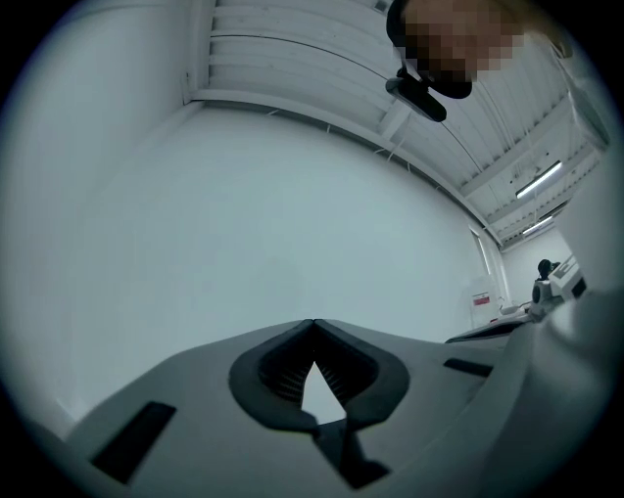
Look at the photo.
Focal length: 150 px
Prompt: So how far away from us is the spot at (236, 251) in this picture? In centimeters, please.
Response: approximately 55.4 centimeters

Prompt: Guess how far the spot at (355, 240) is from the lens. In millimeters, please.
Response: approximately 769 millimeters

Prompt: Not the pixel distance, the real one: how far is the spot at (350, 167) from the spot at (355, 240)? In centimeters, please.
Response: approximately 64.8 centimeters

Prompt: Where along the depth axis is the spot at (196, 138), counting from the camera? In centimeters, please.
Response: approximately 70.9 centimeters

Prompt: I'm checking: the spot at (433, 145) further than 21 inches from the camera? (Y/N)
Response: Y

